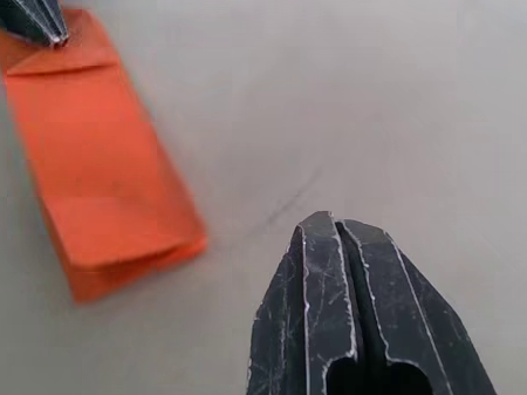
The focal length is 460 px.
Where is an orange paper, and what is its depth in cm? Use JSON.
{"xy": [123, 219], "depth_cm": 12.4}
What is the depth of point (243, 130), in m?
0.154
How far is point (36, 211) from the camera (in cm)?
12.7
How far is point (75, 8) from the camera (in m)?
0.176
